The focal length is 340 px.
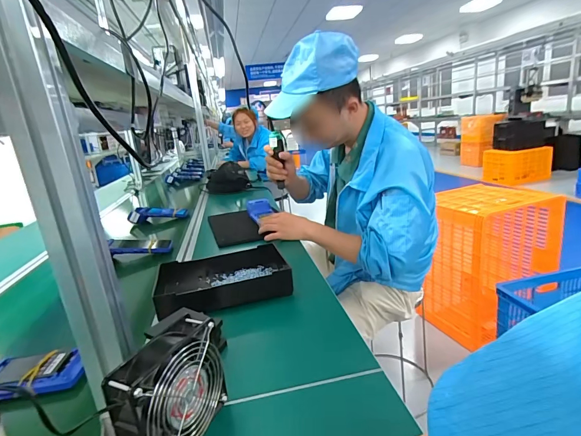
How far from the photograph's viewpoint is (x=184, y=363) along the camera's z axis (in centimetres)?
36.6

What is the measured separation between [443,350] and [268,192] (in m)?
1.042

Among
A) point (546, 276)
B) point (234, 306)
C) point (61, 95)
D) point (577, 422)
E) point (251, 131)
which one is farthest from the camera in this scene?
point (251, 131)

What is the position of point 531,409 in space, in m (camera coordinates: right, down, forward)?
(0.137, 0.109, 0.195)

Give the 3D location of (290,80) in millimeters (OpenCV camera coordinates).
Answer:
(-1, -332, 828)

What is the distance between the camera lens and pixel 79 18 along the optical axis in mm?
1757

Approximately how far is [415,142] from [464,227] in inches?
24.10

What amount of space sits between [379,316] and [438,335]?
73.5 centimetres

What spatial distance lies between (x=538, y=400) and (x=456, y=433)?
0.188 feet

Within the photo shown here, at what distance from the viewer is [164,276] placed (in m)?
0.743

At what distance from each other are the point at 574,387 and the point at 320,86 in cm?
72.6

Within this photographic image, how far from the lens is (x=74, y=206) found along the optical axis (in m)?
0.340

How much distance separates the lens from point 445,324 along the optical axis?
156.8 cm

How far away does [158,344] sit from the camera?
370 millimetres

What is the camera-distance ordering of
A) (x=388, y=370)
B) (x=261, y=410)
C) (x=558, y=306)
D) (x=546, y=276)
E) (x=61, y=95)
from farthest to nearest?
(x=388, y=370)
(x=546, y=276)
(x=261, y=410)
(x=61, y=95)
(x=558, y=306)

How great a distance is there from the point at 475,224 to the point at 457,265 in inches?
9.34

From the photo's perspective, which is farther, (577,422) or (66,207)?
(66,207)

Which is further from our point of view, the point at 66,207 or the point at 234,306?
the point at 234,306

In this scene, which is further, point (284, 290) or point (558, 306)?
point (284, 290)

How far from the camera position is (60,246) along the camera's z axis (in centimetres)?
33.7

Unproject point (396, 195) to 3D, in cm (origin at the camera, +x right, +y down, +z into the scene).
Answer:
(25.9, -5.5, 83.9)

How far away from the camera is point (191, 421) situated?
36.2 cm

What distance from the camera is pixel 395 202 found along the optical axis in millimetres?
841
